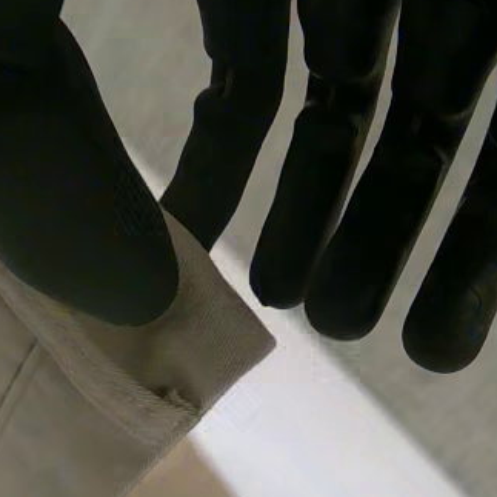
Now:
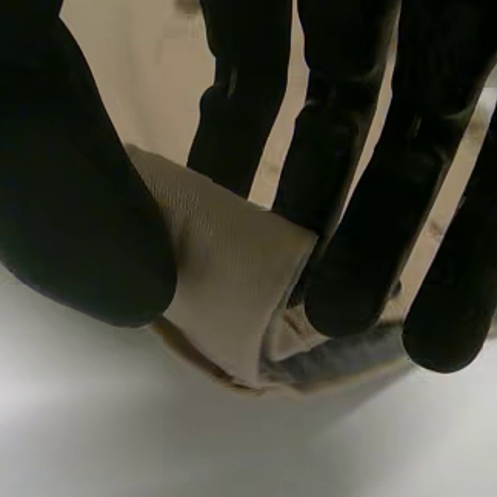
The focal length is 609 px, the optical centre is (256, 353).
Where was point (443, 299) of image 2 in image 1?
on the gripper
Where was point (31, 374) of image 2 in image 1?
out of view
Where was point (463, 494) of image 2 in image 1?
out of view
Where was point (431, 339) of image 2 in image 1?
on the gripper
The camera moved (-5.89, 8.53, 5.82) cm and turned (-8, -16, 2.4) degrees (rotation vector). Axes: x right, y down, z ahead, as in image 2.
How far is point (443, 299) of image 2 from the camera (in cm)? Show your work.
Match in image 1: it moves with the camera, so can't triangulate
Depth ≈ 11.8 cm
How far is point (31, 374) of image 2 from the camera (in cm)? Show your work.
Match in image 1: out of view, so can't triangulate
Depth ≈ 18.1 cm
